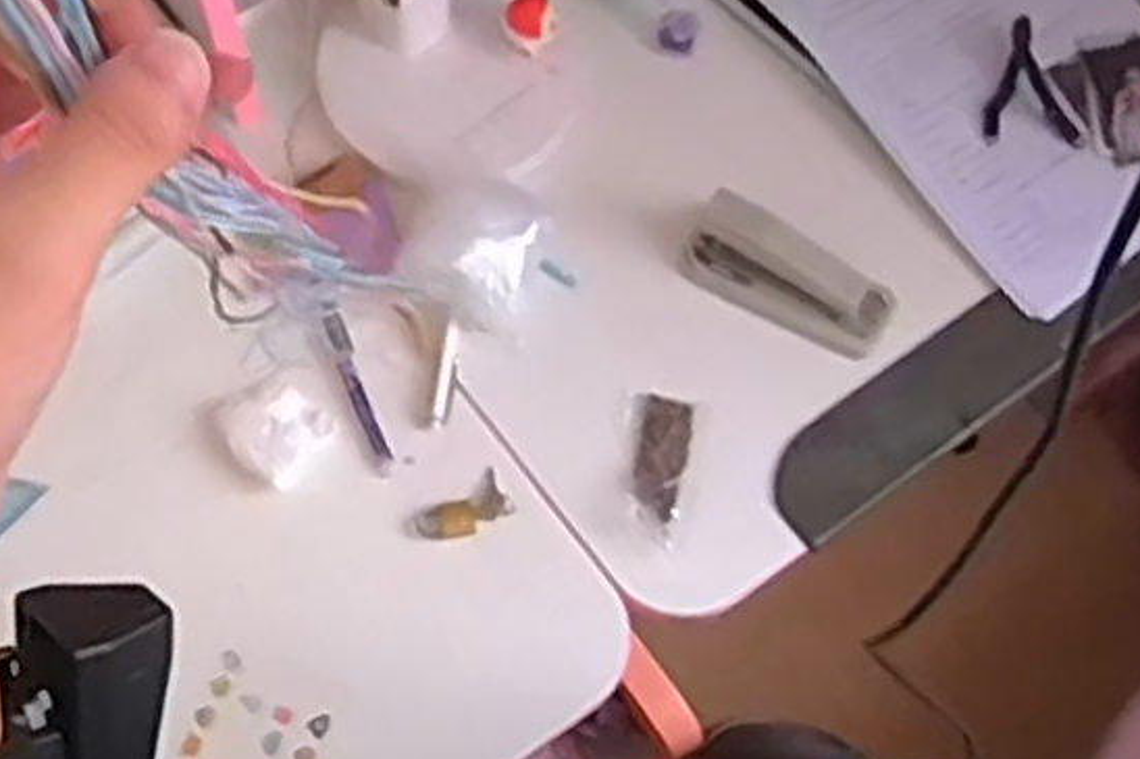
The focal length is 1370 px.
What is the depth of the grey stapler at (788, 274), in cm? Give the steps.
Endpoints: (693, 226), (884, 332)
Physical span ≈ 13.5 cm
Span in pixels = √((884 - 693)² + (332 - 226)²) = 218 px
Depth = focal length · physical span / span in pixels = 1370 · 13.5 / 218 = 84.8 cm
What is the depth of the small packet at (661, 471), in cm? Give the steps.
Endpoints: (668, 397), (649, 522)
Physical span ≈ 7.6 cm
Span in pixels = √((668 - 649)² + (522 - 397)²) = 126 px
Depth = focal length · physical span / span in pixels = 1370 · 7.6 / 126 = 82.6 cm
